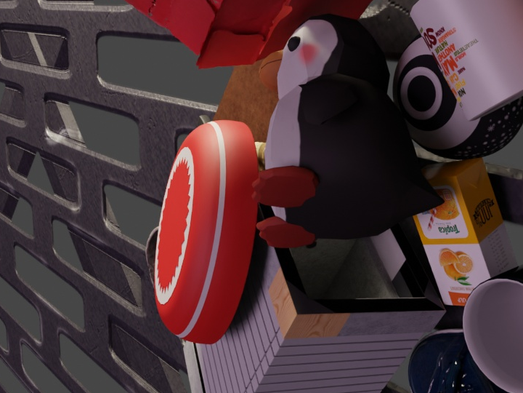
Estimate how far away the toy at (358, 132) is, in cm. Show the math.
Edges: (345, 17), (345, 239)
Real size ~ 18.0 cm
Apparent size = 239 - 17 = 222 px
Focal length ~ 670 px
Depth = focal length * real size / apparent size = 670 * 18.0 / 222 = 54.3 cm
